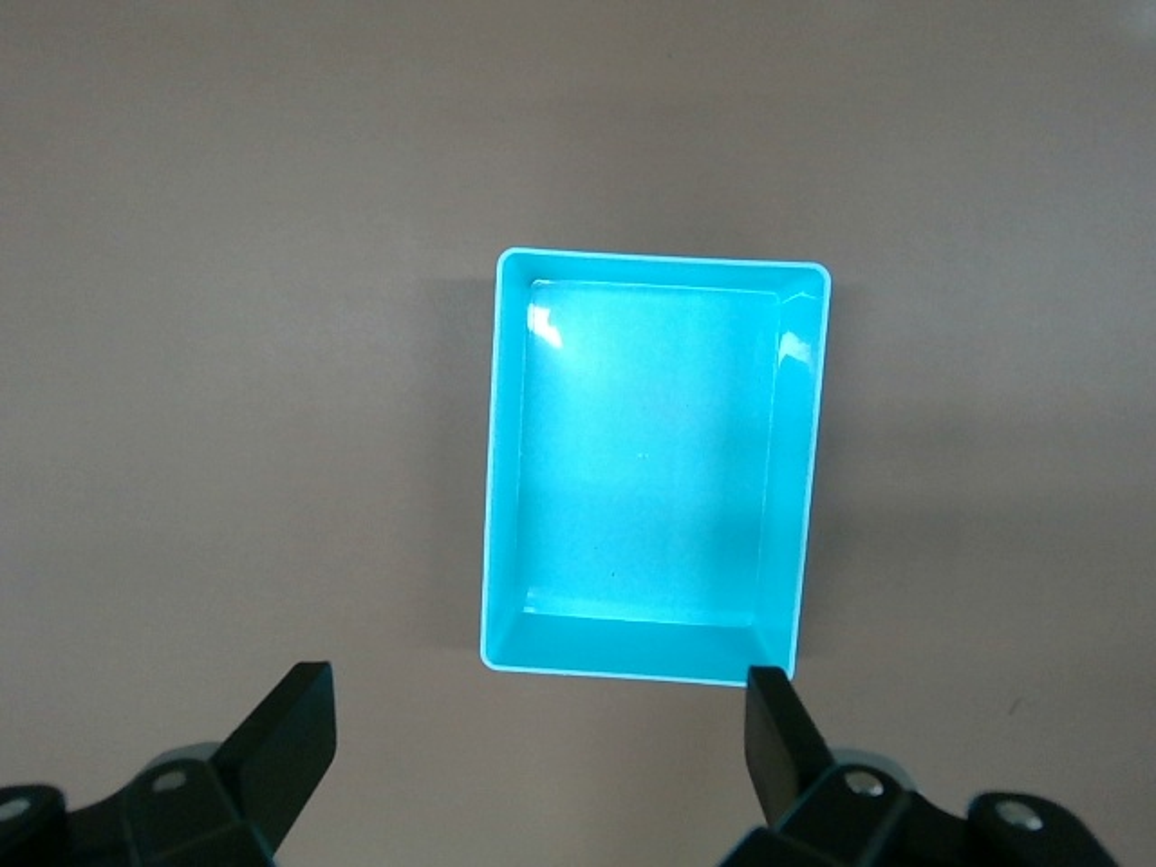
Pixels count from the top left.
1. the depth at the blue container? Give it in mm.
Around 616 mm
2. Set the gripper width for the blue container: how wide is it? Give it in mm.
Around 249 mm
